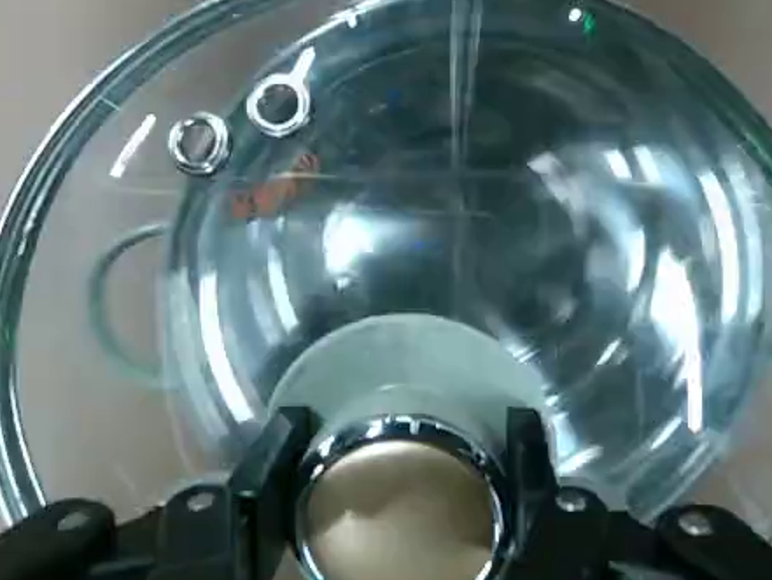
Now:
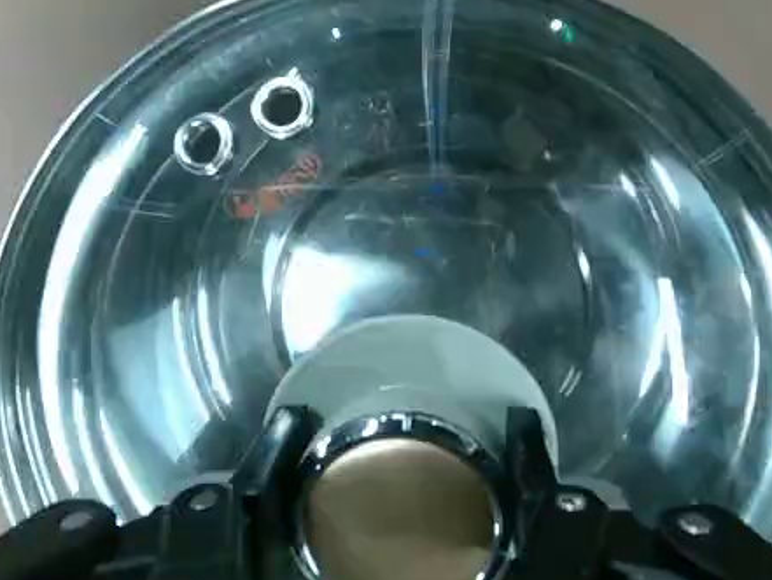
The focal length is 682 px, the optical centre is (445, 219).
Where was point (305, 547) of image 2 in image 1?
moved
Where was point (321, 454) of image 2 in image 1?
moved
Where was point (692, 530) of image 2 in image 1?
on the gripper
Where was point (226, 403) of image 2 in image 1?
[294, 326]
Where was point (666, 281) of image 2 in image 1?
[634, 235]
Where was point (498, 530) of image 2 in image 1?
moved
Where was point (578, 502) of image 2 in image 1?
on the gripper
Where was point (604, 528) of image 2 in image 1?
on the gripper
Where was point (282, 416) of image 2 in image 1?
moved
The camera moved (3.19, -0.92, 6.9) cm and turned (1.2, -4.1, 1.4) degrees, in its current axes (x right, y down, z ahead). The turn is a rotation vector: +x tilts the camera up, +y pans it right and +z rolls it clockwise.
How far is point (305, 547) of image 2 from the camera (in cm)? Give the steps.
Match in image 1: it moved, so can't triangulate
Estimated depth ≈ 12.8 cm
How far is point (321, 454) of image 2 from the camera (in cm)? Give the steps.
Match in image 1: it moved, so can't triangulate
Estimated depth ≈ 12.9 cm
